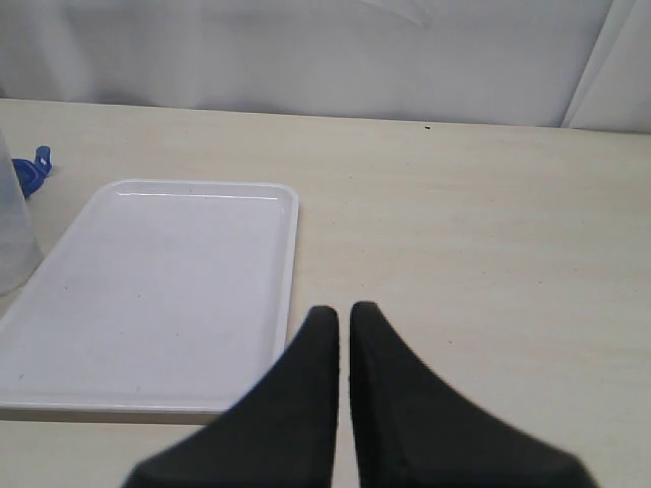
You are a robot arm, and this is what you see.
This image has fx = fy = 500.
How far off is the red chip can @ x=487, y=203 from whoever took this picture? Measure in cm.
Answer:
Not in this picture
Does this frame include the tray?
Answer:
Yes
